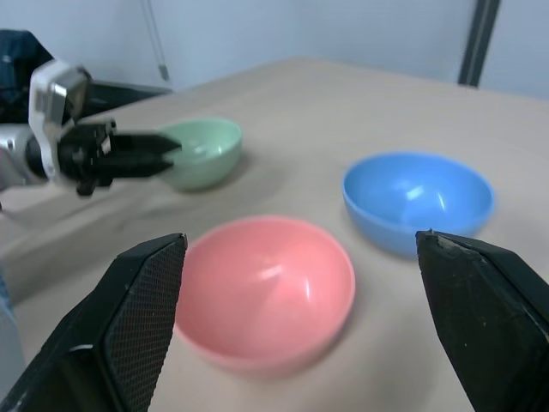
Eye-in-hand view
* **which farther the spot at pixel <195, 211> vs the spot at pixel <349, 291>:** The spot at pixel <195, 211>.
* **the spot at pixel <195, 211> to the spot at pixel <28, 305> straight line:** 17.8 centimeters.
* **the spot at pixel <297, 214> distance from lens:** 36.3 centimeters.
